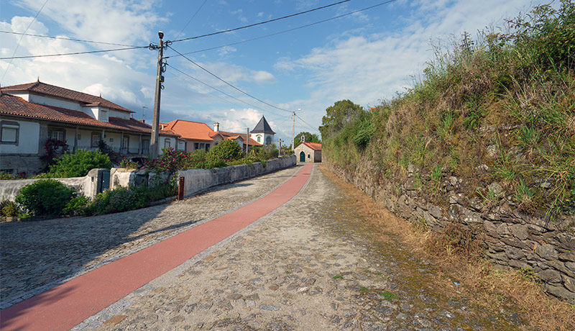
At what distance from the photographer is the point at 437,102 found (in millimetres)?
5602

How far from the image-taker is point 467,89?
4.75m

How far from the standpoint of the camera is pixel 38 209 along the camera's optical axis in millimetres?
10000

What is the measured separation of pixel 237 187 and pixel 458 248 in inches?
434

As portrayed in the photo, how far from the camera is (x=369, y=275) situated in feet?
13.0

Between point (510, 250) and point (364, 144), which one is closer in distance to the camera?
point (510, 250)

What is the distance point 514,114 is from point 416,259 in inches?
107

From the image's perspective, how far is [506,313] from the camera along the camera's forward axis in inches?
119

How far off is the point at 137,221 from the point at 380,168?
7.69 m

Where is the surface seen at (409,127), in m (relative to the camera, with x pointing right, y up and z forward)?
(3.11, 0.98, 6.72)

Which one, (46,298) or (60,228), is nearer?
(46,298)

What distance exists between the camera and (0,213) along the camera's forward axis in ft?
35.4

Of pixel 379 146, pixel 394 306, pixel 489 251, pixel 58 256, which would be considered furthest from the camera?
pixel 379 146

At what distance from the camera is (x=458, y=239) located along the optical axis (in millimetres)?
4438

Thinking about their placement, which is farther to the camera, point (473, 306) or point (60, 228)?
point (60, 228)

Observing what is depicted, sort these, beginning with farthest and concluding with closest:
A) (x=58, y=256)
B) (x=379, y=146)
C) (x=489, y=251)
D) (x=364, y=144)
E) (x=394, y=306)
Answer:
(x=364, y=144), (x=379, y=146), (x=58, y=256), (x=489, y=251), (x=394, y=306)

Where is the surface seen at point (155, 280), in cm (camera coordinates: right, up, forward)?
(-194, -169, 388)

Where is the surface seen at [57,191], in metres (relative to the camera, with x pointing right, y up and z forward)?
(-9.02, -1.00, 10.32)

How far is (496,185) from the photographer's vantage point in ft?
12.7

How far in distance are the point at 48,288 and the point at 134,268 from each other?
1043 millimetres

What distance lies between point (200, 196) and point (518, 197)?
420 inches

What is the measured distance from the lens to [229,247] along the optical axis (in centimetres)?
524

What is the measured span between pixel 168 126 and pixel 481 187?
44.5 m
